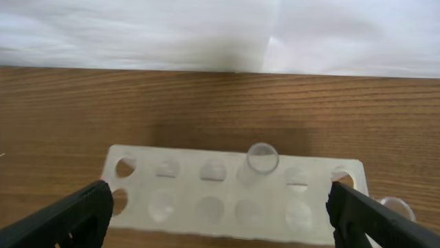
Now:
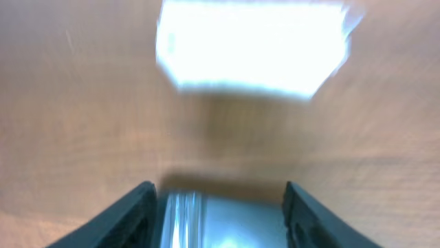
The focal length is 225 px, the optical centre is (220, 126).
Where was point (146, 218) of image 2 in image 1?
on the gripper
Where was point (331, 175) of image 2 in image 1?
out of view
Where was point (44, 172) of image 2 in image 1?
out of view
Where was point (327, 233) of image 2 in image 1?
on the gripper
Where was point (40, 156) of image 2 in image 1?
out of view
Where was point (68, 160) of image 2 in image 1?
out of view
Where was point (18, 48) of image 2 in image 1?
out of view
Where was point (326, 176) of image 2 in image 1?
out of view
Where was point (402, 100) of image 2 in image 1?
out of view
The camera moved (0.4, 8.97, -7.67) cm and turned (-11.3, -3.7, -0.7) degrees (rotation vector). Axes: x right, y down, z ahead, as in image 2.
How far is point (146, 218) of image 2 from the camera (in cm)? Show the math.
In image 1: it moves with the camera, so can't triangulate
Depth by eye ≈ 8.8 cm
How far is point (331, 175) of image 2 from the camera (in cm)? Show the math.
In image 1: out of view, so can't triangulate
Depth by eye ≈ 27.9 cm
